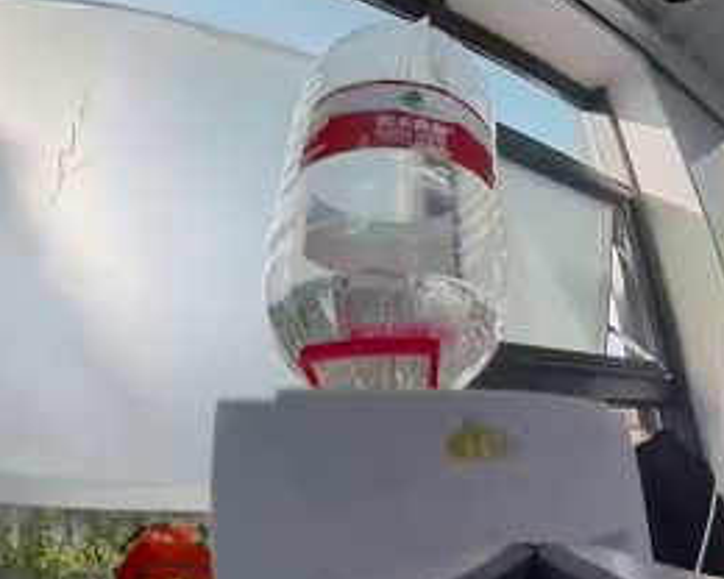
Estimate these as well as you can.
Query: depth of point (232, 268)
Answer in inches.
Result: Looks like 36.2 inches.
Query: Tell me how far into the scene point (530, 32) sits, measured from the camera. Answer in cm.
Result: That's 159.3 centimetres.
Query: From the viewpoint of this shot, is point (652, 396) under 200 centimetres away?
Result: yep
